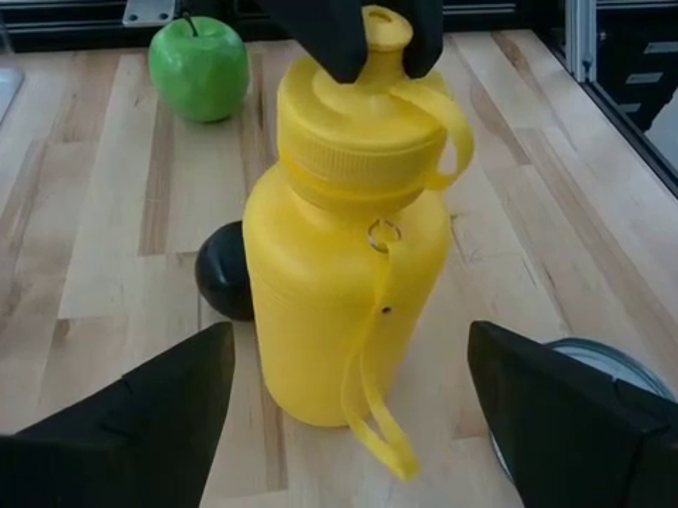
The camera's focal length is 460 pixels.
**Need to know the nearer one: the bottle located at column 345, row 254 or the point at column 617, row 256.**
The bottle located at column 345, row 254 is nearer.

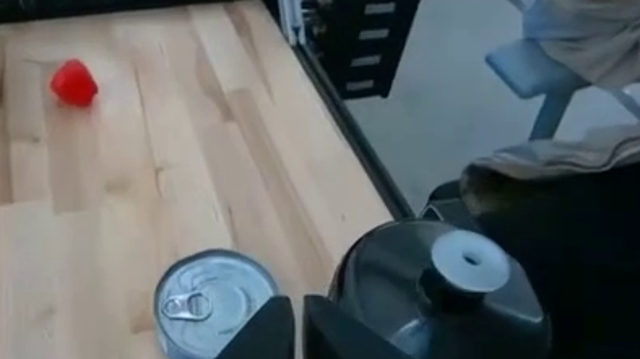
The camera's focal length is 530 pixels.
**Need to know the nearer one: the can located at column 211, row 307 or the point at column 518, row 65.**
The can located at column 211, row 307 is nearer.

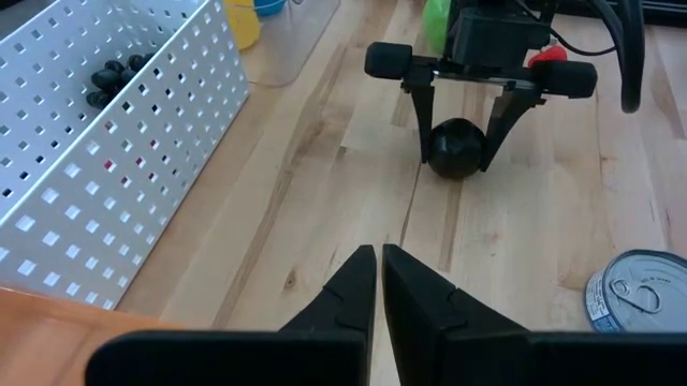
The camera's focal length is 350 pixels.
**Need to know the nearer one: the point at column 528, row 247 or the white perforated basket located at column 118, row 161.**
The white perforated basket located at column 118, row 161 is nearer.

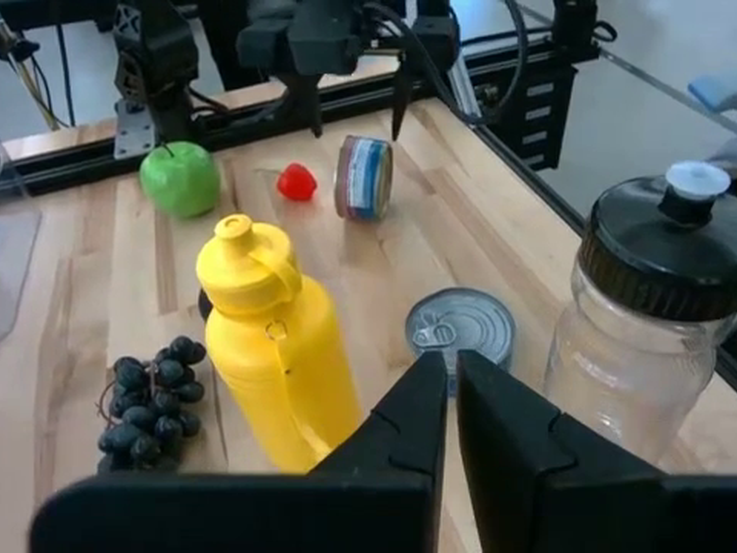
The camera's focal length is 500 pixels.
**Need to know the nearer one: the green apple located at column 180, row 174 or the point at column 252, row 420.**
The point at column 252, row 420 is nearer.

